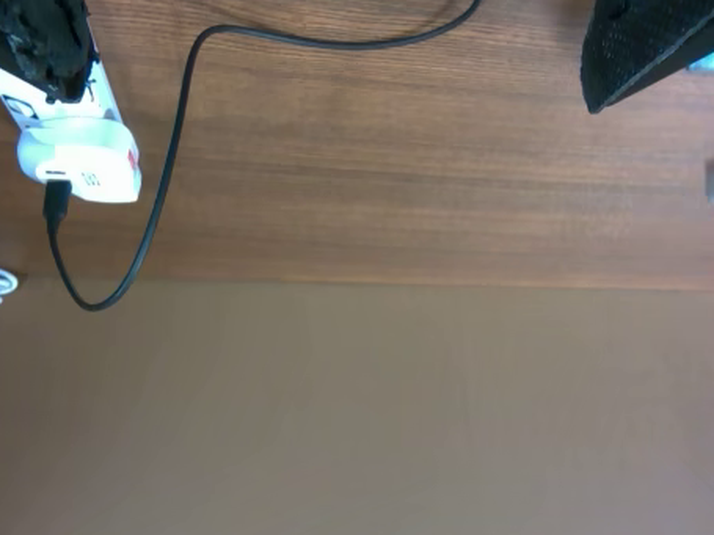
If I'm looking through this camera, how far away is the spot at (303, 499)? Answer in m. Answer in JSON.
{"value_m": 0.537}

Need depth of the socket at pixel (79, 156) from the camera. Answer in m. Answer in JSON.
{"value_m": 0.315}

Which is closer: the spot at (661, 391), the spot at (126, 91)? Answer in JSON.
{"value": "spot at (126, 91)"}

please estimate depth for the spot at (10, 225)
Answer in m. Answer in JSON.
{"value_m": 0.490}

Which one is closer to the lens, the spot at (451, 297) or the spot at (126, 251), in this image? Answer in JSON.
{"value": "spot at (126, 251)"}

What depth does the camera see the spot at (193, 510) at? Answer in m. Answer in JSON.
{"value_m": 0.518}

